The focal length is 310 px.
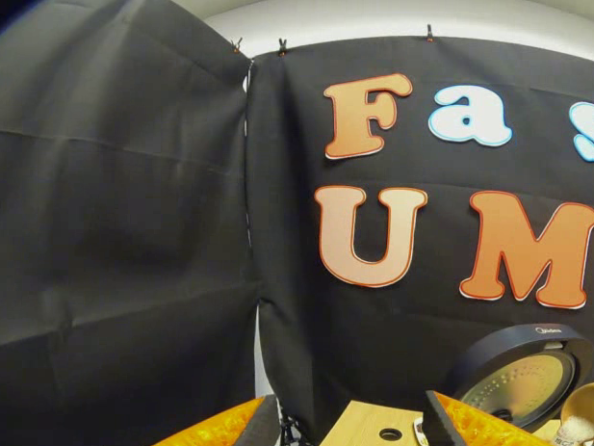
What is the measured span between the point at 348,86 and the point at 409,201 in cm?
46.9

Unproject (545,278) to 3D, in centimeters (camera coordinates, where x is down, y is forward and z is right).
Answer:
(13.5, 57.6, 62.1)

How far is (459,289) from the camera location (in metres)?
0.68

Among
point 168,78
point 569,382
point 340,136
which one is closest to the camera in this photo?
point 569,382

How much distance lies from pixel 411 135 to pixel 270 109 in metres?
0.50

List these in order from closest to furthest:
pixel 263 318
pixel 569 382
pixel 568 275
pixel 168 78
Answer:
pixel 569 382 → pixel 568 275 → pixel 168 78 → pixel 263 318

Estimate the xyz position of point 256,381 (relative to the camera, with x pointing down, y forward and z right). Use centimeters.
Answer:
(64.6, 97.9, -17.1)

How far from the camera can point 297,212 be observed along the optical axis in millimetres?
980

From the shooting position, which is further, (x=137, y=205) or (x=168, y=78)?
(x=168, y=78)

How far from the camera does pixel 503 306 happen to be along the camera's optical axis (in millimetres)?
621

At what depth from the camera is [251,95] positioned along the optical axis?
103.9 cm

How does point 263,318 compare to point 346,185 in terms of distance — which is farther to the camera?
point 263,318

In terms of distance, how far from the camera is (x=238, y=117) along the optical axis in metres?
1.00

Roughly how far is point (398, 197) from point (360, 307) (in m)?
0.37

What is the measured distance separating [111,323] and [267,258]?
55.3 centimetres

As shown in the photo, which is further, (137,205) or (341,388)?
(341,388)

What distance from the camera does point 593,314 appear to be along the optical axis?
491 millimetres

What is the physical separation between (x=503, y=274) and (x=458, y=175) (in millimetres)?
312

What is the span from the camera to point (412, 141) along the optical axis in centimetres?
78.1

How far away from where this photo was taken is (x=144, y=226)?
0.65 meters

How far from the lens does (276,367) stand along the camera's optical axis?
3.156 feet

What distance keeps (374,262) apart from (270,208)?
384 millimetres

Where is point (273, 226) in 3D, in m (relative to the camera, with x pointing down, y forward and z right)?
(0.013, 0.979, -0.074)
